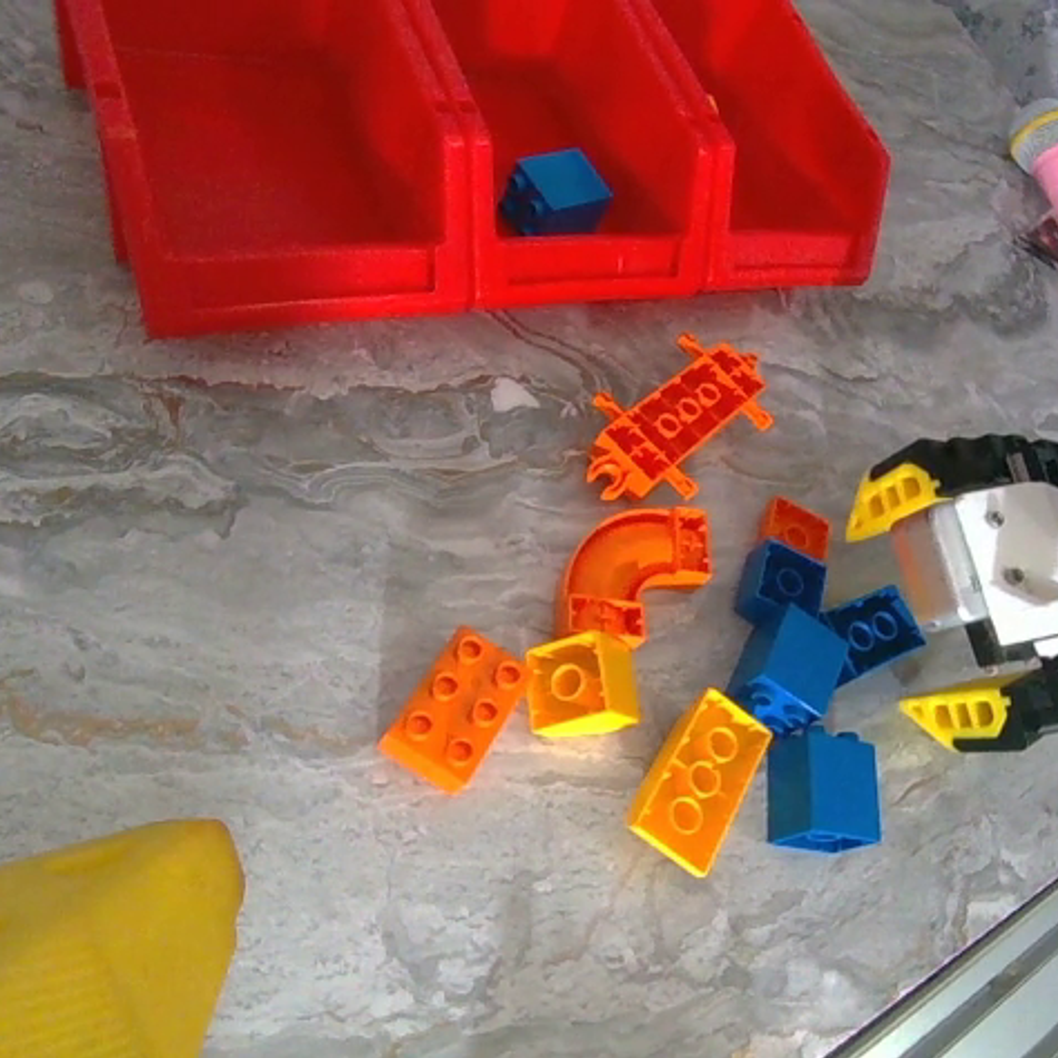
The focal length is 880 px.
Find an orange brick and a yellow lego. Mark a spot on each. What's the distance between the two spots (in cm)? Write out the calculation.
Orange brick: pixel (463, 701), depth ≈ 30.0 cm
Yellow lego: pixel (690, 793), depth ≈ 32.1 cm
Difference in the image plane ≈ 8.7 cm
Depth difference = 32.1 - 30.0 = 2.1 cm
Total distance = sqrt(difference in the image plane^2 + depth difference^2) = sqrt(8.7^2 + 2.1^2) = 8.9 cm
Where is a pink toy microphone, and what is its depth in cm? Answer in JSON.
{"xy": [1043, 128], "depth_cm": 67.3}
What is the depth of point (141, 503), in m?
0.301
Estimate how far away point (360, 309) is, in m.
0.341
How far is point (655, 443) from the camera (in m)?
0.389
